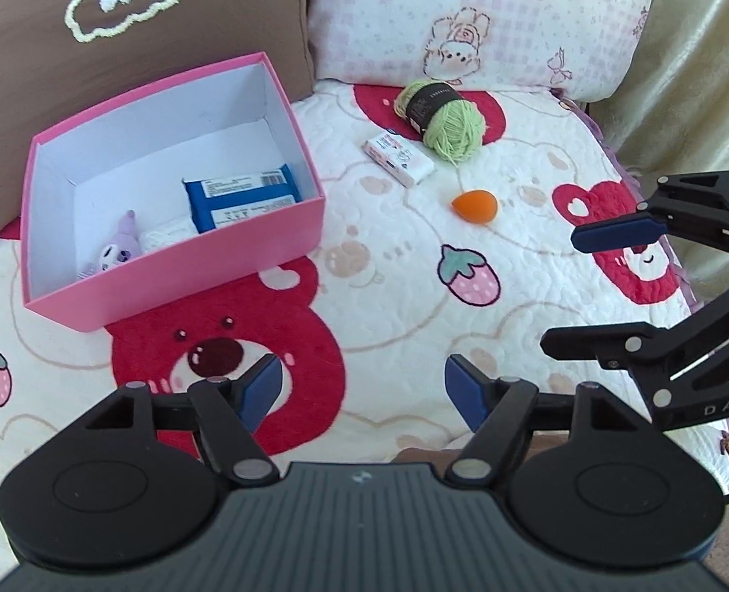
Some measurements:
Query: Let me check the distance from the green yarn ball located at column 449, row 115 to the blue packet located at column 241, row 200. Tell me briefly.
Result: Estimated: 10 inches.
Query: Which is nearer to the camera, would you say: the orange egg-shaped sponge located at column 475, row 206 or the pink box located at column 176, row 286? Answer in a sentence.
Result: The pink box sits closer.
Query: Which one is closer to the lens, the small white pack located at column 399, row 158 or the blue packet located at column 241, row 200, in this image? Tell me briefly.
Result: the blue packet
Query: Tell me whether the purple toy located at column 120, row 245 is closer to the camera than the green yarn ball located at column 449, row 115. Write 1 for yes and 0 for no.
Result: 1
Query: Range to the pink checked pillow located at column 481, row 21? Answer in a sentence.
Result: Its depth is about 16 inches.
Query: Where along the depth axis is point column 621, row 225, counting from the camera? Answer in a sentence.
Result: It's roughly 6 inches from the lens.
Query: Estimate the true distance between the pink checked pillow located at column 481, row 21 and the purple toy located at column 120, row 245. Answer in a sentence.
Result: I get 21 inches.
